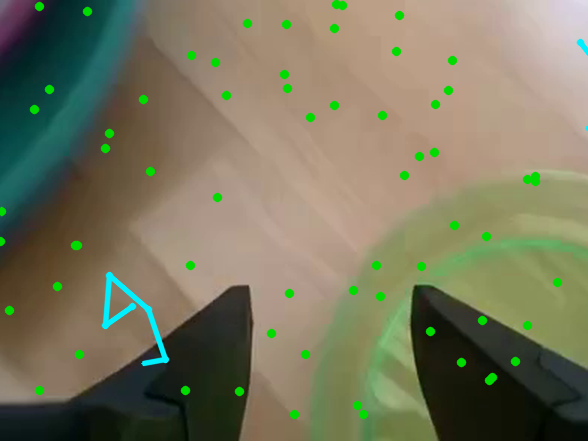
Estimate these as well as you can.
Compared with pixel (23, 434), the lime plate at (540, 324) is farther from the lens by 11 centimeters.
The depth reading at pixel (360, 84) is 17 centimeters.
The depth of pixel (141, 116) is 15 centimeters.
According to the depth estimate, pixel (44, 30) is 12 centimeters from the camera.
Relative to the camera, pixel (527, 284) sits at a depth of 15 centimeters.
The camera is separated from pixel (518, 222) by 16 centimeters.
